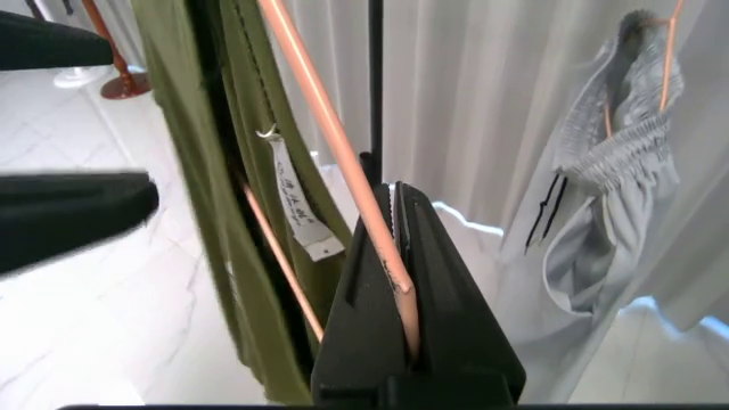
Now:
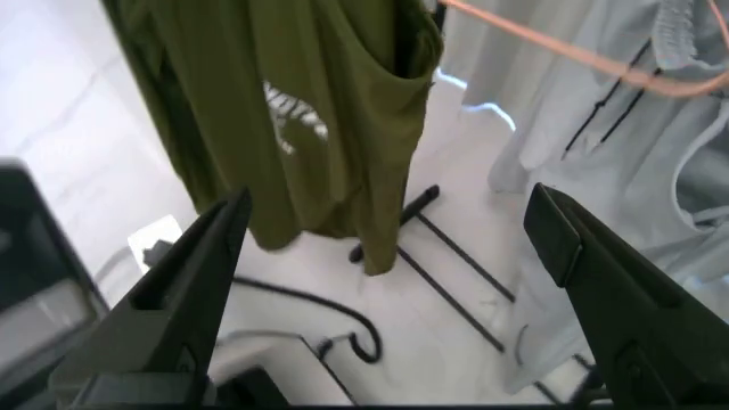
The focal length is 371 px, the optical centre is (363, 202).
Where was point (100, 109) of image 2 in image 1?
[38, 288]
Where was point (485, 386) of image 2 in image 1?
out of view
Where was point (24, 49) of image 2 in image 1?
out of view
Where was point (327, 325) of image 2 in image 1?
out of view
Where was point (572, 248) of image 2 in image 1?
on the gripper
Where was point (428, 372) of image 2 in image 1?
out of view
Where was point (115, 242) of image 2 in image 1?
out of view
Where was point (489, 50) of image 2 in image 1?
[422, 158]
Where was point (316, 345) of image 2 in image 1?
out of view
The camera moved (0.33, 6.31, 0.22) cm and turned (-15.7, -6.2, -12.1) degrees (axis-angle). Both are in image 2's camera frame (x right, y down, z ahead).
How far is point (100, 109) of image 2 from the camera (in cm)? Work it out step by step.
Match in image 1: (38, 288)
Lens distortion: too large to triangulate
Depth by eye ≈ 151.6 cm
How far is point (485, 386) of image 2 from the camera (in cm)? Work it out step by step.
Match in image 1: out of view, so can't triangulate
Depth by eye ≈ 101.6 cm
